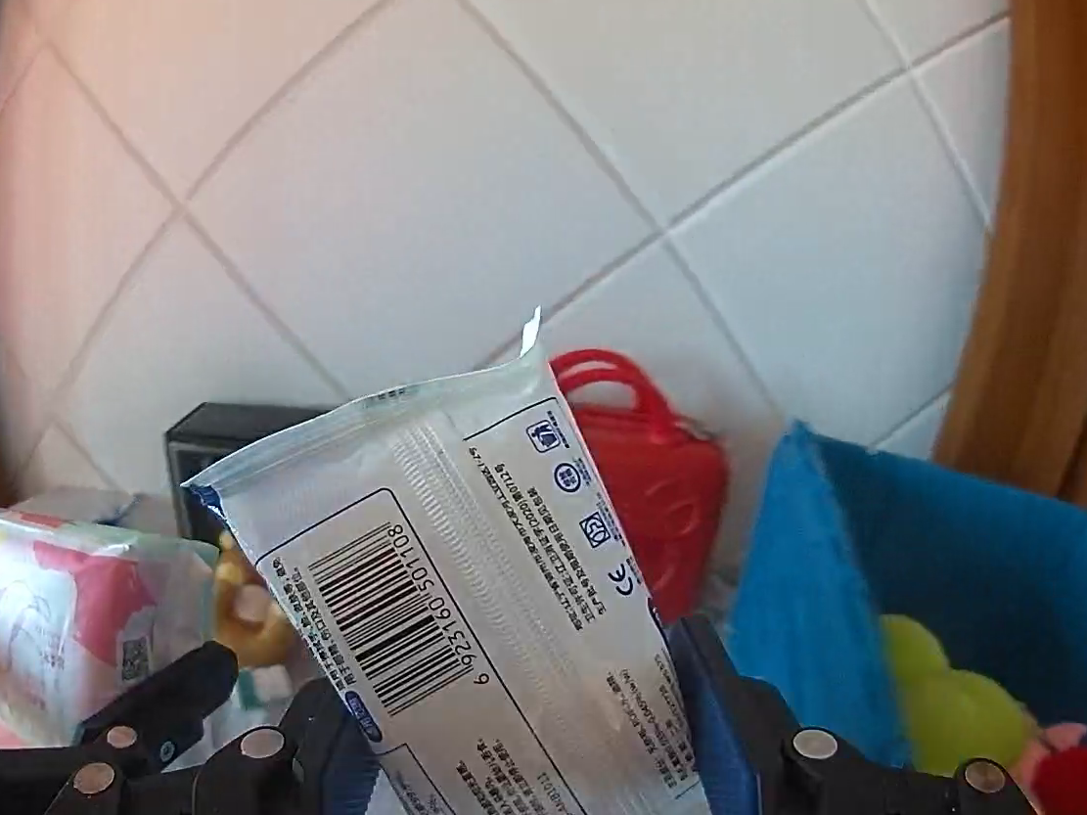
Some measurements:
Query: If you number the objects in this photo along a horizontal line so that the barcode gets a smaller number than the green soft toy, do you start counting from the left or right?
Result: Left.
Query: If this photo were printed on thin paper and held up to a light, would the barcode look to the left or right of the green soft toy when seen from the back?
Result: Right.
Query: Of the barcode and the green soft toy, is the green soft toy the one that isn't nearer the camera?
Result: Yes.
